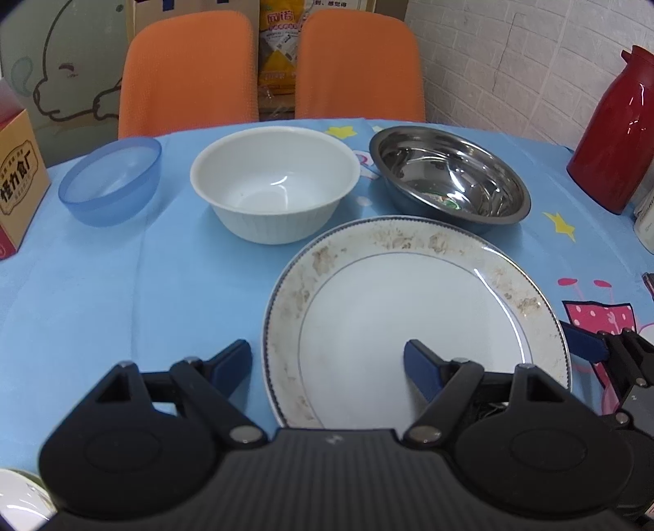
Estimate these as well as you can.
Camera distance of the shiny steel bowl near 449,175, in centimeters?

25.6 cm

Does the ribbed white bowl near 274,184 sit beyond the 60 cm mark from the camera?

nope

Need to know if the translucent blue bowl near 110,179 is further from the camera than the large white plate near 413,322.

yep

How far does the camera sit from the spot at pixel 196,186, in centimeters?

16.5 cm

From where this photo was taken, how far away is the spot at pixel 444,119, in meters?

0.873 m

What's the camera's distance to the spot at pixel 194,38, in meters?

0.485 m

